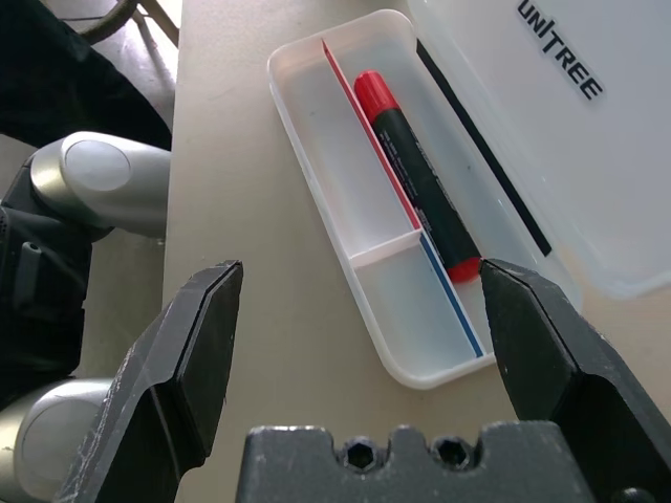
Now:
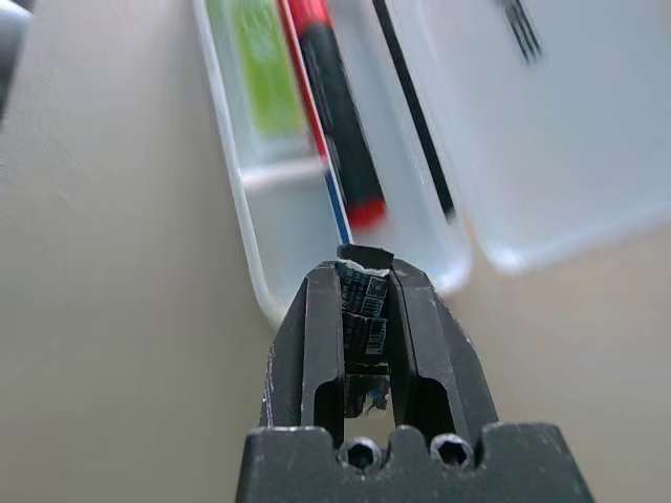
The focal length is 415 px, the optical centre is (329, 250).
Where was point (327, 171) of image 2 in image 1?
[423, 238]
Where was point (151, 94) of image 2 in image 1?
[264, 205]
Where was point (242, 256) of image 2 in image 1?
[363, 329]
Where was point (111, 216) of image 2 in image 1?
[252, 313]
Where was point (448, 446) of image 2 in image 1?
on the gripper
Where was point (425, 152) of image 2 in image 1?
[511, 201]
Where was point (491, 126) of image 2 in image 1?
[573, 160]
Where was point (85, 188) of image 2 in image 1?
hidden
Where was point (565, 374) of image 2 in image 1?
out of view
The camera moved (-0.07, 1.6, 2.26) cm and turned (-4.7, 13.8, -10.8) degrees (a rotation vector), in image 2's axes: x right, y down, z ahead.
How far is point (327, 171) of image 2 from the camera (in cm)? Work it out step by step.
Same point in image 1: (423, 238)
Lens distortion: small
Corrected for the turn = (423, 238) rotated by (4.7, -13.8, 10.8) degrees = (326, 213)
Shift in y = 213 − 171 = 42 px
Pixels from centre = 213 − 250 = -37 px
Depth = (focal length × move down − pixels from centre × move ahead) ÷ shift = (415 × 1.6 − (-37) × 2.26) ÷ 42 = (664 − (-83.62)) ÷ 42 = 747.62 ÷ 42 = 17.8 cm
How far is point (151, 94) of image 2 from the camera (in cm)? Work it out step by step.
Same point in image 1: (264, 205)
Lens distortion: small
Corrected for the turn = (264, 205) rotated by (4.7, -13.8, 10.8) degrees = (168, 144)
Shift in y = 144 − 94 = 50 px
Pixels from centre = 144 − 250 = -106 px
Depth = (focal length × move down − pixels from centre × move ahead) ÷ shift = (415 × 1.6 − (-106) × 2.26) ÷ 50 = (664 − (-239.56)) ÷ 50 = 903.56 ÷ 50 = 18.1 cm
